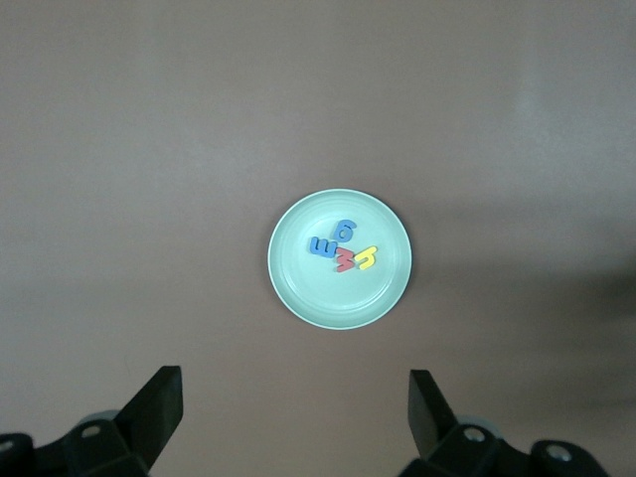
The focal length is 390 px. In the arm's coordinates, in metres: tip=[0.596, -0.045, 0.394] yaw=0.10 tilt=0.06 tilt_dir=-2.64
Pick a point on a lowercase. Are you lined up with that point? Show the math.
Lowercase: at (342, 252)
Going straight down, the gripper lands at: (329, 255)
Gap right in the image ≈ 0.018 m
Gap up in the image ≈ 0.003 m
Image right, in the arm's axes = (cos(yaw), sin(yaw)) = (cos(0.10), sin(0.10)) = (0.995, 0.100)
Image up, in the arm's axes = (-sin(yaw), cos(yaw)) = (-0.100, 0.995)
Move = gap right × image right + gap up × image up = 0.018 × (0.995, 0.100) + 0.003 × (-0.100, 0.995) = (0.018, 0.005) m
Target = tip + move = (0.596, -0.045) + (0.018, 0.005) = (0.614, -0.040) m
Length of the move = √(0.018² + 0.005²) = 0.019 m
Lined up (within 0.02 m)? 0.019 < 0.02, so yes
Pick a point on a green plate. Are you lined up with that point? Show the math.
Green plate: at (297, 288)
Going straight down, the gripper lands at: (329, 255)
Gap right in the image ≈ -0.048 m
Gap up in the image ≈ -0.049 m
Image right, in the arm's axes = (cos(yaw), sin(yaw)) = (cos(0.10), sin(0.10)) = (0.995, 0.100)
Image up, in the arm's axes = (-sin(yaw), cos(yaw)) = (-0.100, 0.995)
Move = gap right × image right + gap up × image up = -0.048 × (0.995, 0.100) + (-0.049) × (-0.100, 0.995) = (-0.043, -0.054) m
Target = tip + move = (0.596, -0.045) + (-0.043, -0.054) = (0.553, -0.099) m
Length of the move = √((-0.043)² + (-0.054)²) = 0.069 m
Lined up (within 0.02 m)? 0.069 ≥ 0.02, so no
